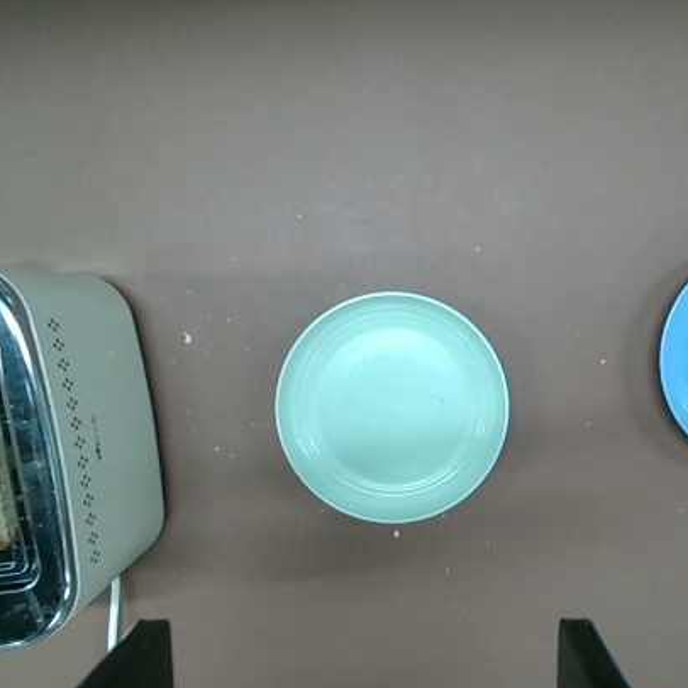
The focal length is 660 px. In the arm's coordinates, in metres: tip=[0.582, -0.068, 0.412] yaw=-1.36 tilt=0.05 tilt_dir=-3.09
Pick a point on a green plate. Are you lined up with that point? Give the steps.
Green plate: at (393, 390)
Going straight down, the gripper lands at: (400, 392)
Gap right in the image ≈ -0.007 m
Gap up in the image ≈ 0.002 m
Image right, in the arm's axes = (cos(yaw), sin(yaw)) = (cos(-1.36), sin(-1.36)) = (0.209, -0.978)
Image up, in the arm's axes = (-sin(yaw), cos(yaw)) = (0.978, 0.209)
Move = gap right × image right + gap up × image up = -0.007 × (0.209, -0.978) + 0.002 × (0.978, 0.209) = (0.000, 0.007) m
New position = tip + move = (0.582, -0.068) + (0.000, 0.007) = (0.582, -0.061) m
Distance to move = √(0.000² + 0.007²) = 0.007 m
Lined up (within 0.02 m)? 0.007 < 0.02, so yes
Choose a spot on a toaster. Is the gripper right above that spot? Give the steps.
Toaster: at (51, 339)
Going straight down, the gripper lands at: (400, 392)
Gap right in the image ≈ -0.223 m
Gap up in the image ≈ 0.061 m
Image right, in the arm's axes = (cos(yaw), sin(yaw)) = (cos(-1.36), sin(-1.36)) = (0.209, -0.978)
Image up, in the arm's axes = (-sin(yaw), cos(yaw)) = (0.978, 0.209)
Move = gap right × image right + gap up × image up = -0.223 × (0.209, -0.978) + 0.061 × (0.978, 0.209) = (0.013, 0.231) m
New position = tip + move = (0.582, -0.068) + (0.013, 0.231) = (0.595, 0.163) m
Distance to move = √(0.013² + 0.231²) = 0.231 m
Lined up (within 0.02 m)? 0.231 ≥ 0.02, so no
